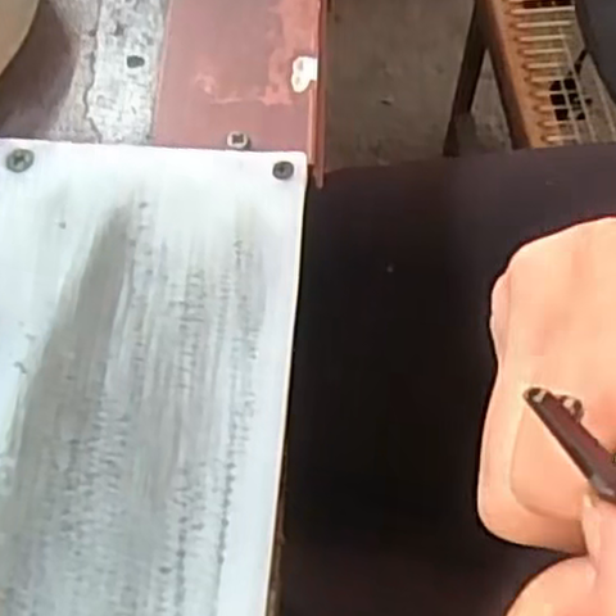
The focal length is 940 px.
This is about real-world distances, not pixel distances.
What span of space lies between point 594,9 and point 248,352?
627 mm

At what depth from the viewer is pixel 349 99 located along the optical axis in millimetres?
1059

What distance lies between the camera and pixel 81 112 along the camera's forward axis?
0.288 metres

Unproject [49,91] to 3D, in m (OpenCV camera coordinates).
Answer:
(-0.083, -0.069, 0.291)

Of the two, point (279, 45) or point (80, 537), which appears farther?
point (279, 45)

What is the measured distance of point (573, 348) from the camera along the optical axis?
16.8cm

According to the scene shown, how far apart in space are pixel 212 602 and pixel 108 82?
161 millimetres

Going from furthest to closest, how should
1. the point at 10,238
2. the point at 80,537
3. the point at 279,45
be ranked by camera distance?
the point at 279,45 → the point at 10,238 → the point at 80,537

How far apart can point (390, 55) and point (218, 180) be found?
34.59 inches

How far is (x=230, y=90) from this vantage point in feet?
0.941

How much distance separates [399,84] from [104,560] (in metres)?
0.927

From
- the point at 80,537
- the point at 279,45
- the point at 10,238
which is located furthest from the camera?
the point at 279,45

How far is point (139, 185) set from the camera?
26.5 centimetres

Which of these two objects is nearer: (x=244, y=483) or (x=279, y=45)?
(x=244, y=483)

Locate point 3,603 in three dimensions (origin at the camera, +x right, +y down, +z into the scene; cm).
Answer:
(-7.1, 6.8, 22.2)

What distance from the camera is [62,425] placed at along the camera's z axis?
23.9cm

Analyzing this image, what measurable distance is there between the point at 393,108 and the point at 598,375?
3.066 feet

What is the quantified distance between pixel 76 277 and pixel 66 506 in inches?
2.42

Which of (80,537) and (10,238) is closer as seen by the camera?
(80,537)

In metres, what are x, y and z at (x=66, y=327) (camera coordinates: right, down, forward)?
(-0.065, 0.005, 0.249)

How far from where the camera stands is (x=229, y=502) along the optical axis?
231mm

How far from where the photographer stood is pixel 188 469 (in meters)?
0.235

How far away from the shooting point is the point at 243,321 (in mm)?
250
